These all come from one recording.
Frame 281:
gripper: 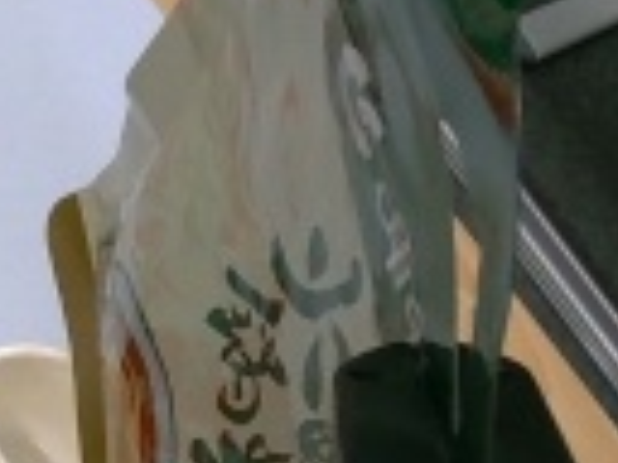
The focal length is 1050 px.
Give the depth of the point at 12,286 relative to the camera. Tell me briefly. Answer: Somewhere near 37.0cm.
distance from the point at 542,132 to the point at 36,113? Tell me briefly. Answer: Estimated: 115.2cm.
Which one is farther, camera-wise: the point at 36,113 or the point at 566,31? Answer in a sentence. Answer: My answer is the point at 566,31.
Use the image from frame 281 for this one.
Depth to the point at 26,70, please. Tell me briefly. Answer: Roughly 41.2cm.
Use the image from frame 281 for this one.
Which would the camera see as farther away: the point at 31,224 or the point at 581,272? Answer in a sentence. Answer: The point at 581,272 is deeper.
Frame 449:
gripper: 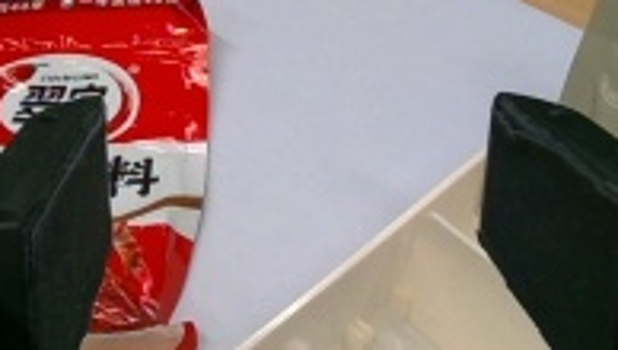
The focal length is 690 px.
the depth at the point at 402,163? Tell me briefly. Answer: Roughly 33.5cm from the viewpoint.
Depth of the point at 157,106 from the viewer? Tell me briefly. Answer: Approximately 34.2cm.
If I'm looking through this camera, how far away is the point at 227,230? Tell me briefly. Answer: 30.3cm or so.
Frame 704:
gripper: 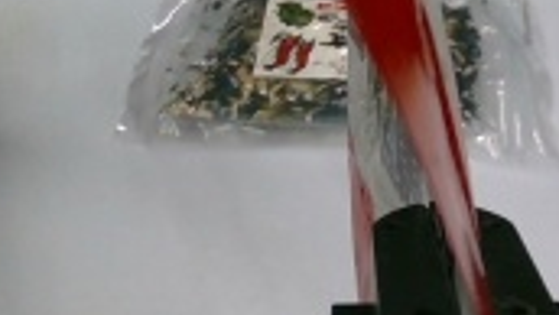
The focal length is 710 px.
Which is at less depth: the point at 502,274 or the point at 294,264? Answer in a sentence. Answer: The point at 502,274 is closer.
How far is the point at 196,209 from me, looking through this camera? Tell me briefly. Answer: 40.9cm from the camera.
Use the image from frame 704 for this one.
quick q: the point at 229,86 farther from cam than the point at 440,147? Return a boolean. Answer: true
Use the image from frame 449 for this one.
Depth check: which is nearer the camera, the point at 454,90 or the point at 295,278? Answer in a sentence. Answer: That's the point at 295,278.
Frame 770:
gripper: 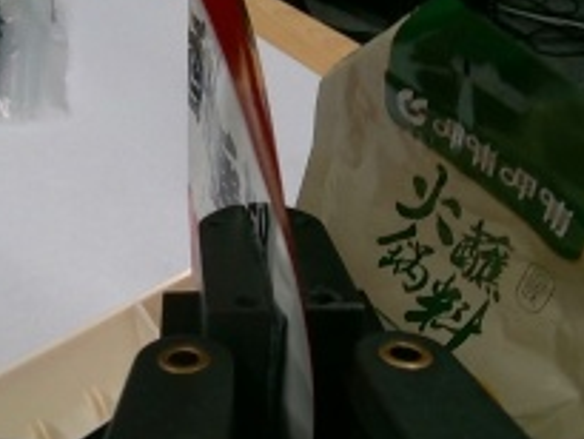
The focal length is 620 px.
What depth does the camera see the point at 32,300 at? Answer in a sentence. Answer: The point at 32,300 sits about 29.6cm away.
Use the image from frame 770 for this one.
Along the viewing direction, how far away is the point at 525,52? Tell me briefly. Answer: Roughly 14.8cm.
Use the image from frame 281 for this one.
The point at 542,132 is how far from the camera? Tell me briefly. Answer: Looks like 147.2cm.
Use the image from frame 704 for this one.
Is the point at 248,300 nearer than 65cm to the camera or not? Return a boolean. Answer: true
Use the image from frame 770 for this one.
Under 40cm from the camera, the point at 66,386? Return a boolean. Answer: true
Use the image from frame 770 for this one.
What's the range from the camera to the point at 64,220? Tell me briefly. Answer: Close to 33.5cm.
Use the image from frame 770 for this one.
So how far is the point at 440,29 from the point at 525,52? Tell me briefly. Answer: Best guess: 2.9cm.
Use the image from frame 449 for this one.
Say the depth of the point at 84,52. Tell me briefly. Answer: Depth: 35.6cm.
